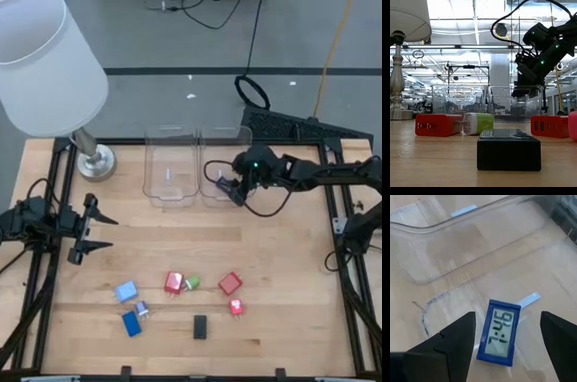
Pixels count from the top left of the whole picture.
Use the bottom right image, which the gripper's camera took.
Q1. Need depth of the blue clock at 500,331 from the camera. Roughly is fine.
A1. 17 centimetres.

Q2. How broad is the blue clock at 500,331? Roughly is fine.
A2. 3 centimetres.

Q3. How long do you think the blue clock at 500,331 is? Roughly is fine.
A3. 6 centimetres.

